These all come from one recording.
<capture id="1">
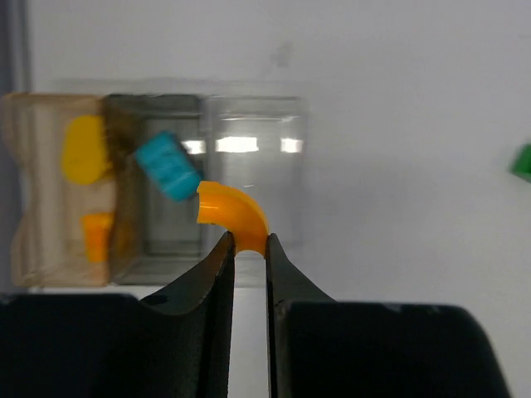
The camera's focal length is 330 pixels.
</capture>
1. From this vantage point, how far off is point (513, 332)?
35.7 centimetres
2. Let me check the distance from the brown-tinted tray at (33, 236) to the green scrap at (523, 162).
47.7 centimetres
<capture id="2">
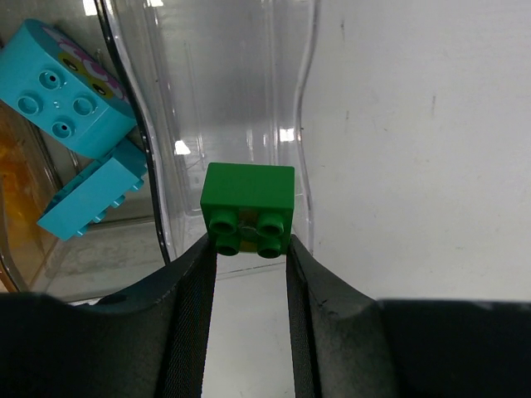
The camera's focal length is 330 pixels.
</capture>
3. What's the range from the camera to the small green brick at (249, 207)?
10.7 centimetres
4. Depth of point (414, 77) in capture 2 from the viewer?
21.5 centimetres
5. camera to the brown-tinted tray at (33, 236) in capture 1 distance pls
29.4 centimetres
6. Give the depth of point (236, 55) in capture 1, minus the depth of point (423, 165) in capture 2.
6.7 centimetres
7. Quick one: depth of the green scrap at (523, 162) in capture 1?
32.2 centimetres
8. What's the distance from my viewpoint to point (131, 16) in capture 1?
31.3 centimetres
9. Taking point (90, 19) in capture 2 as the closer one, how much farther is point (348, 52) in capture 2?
3.2 centimetres
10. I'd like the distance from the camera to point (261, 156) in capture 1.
33.0 centimetres
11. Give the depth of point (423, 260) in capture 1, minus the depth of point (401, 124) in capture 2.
11.6 centimetres
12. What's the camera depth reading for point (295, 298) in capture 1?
7.8 centimetres
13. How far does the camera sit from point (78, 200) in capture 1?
33.0 centimetres
